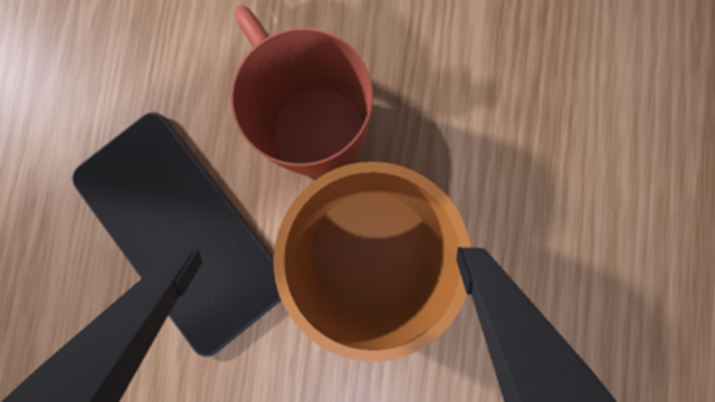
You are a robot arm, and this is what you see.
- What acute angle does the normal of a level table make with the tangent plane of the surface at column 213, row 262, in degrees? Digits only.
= 90
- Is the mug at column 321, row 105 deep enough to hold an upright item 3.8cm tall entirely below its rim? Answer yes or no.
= yes
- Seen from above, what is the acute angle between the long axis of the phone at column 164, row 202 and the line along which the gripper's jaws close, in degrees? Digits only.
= 52
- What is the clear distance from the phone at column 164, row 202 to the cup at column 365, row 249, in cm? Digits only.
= 1.2
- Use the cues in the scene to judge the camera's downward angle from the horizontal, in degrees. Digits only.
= 84
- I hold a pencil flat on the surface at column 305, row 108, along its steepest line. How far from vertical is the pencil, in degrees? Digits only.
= 90
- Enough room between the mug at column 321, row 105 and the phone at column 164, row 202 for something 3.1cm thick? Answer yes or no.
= yes
